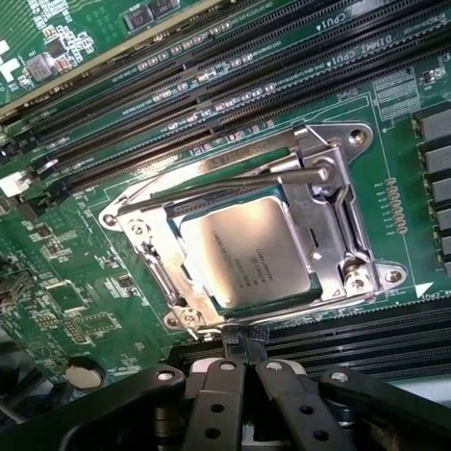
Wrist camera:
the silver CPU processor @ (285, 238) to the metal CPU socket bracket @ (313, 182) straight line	2.3 cm.
